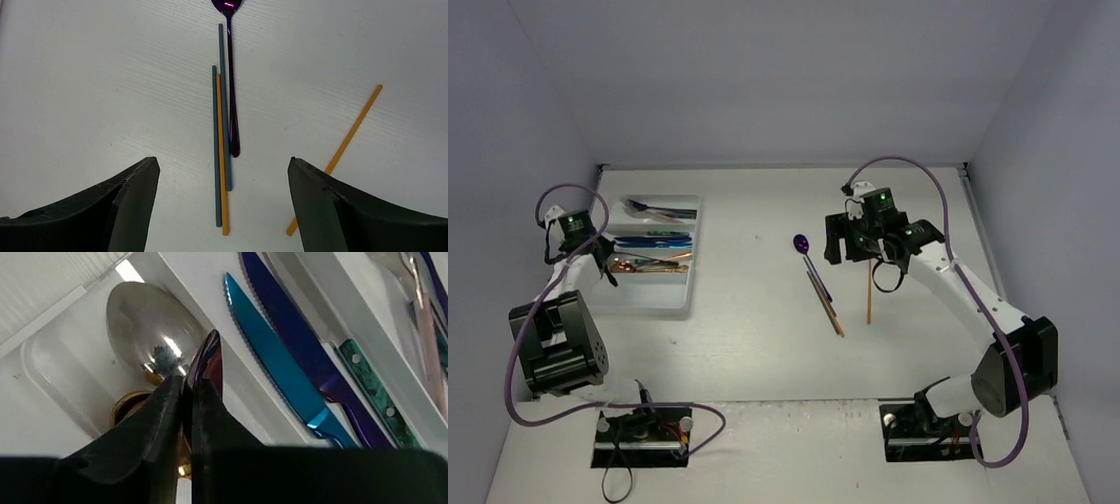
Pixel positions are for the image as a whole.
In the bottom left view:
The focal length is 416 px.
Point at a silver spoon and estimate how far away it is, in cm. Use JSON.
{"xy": [144, 325], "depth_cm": 21.8}
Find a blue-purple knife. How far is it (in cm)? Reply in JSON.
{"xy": [290, 318], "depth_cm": 24.7}
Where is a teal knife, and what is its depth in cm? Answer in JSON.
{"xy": [280, 360], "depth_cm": 24.5}
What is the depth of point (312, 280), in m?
0.25
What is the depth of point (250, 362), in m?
0.24
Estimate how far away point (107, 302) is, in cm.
21.6
